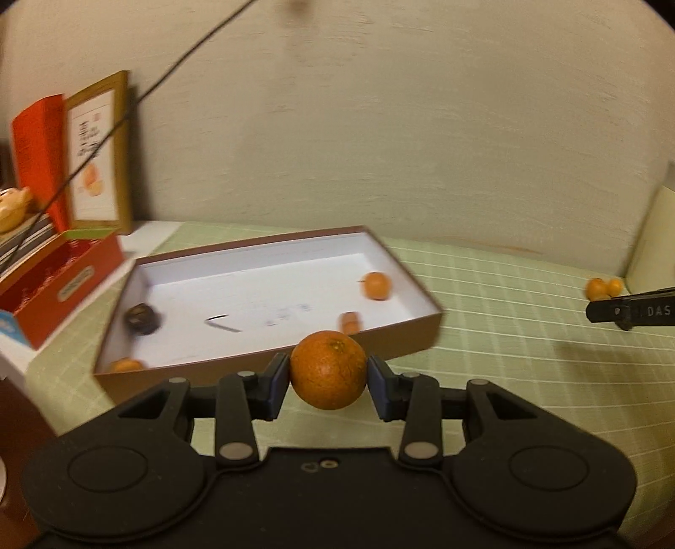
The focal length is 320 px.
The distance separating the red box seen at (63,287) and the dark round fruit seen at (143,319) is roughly 165 millimeters.
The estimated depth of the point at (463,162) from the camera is 428 millimeters.
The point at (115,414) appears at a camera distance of 65 millimeters.
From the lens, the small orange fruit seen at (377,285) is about 349 millimeters away.
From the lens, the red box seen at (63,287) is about 313 millimeters away.
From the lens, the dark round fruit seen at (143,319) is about 297 millimeters away.
